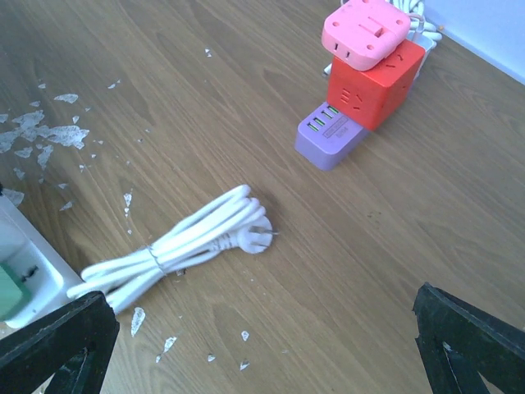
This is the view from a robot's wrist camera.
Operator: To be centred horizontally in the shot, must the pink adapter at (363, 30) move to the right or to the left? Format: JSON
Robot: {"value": "left"}
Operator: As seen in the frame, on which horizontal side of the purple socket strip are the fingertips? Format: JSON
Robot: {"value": "left"}
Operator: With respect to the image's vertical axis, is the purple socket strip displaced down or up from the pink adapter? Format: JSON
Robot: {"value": "down"}
